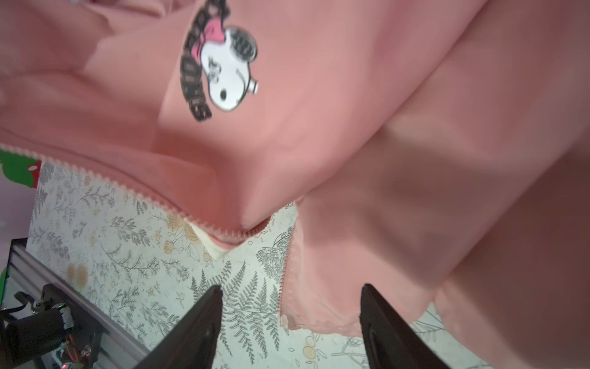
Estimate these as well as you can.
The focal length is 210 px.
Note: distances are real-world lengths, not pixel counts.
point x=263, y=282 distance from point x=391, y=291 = 5.3 inches
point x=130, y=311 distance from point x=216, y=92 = 14.3 inches
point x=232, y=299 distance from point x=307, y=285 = 4.5 inches
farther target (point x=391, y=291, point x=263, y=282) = point x=263, y=282
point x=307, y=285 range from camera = 7.1 inches
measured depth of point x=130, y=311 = 12.4 inches
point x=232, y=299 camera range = 9.6 inches
